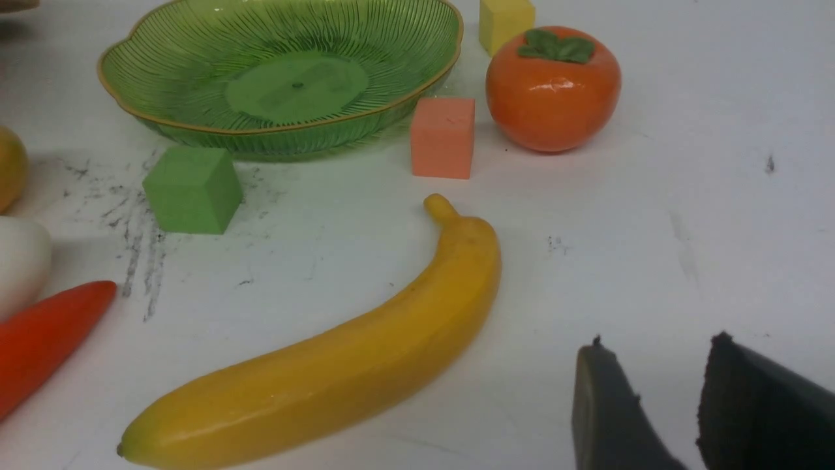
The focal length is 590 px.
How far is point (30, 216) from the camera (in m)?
0.348
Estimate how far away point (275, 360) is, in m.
0.227
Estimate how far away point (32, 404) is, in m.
0.255
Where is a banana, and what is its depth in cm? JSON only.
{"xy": [274, 402], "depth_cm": 21.5}
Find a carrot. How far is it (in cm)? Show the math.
Position in the image: (44, 331)
Edges: (17, 314), (65, 359)
Size in the image = √((65 - 17)² + (359 - 314)²) = 66 px
Physical size ≈ 2.7 cm
Distance = focal length × physical size / size in the image = 590 × 2.7 / 66 = 24.1 cm
